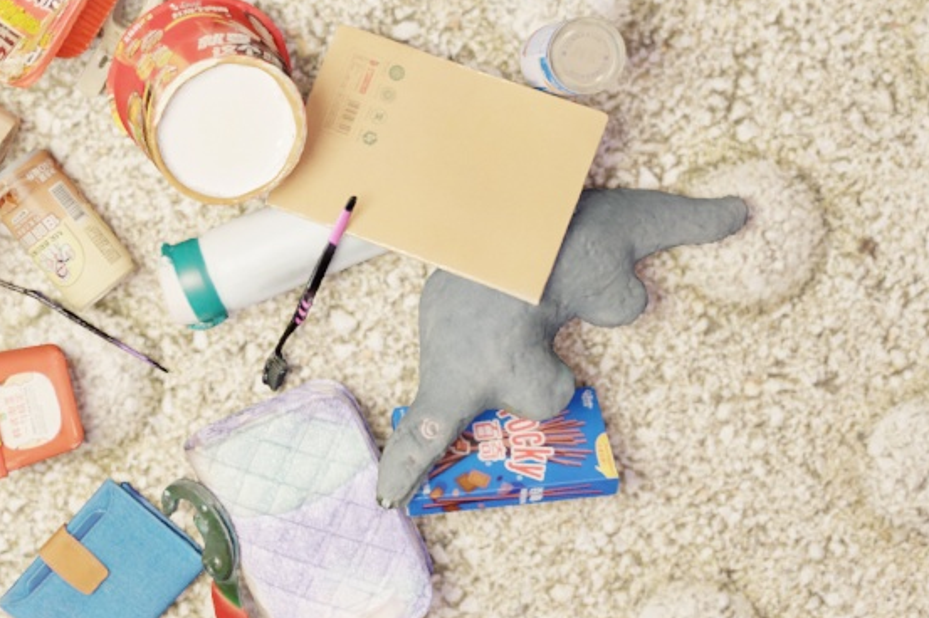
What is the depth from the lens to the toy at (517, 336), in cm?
112.4
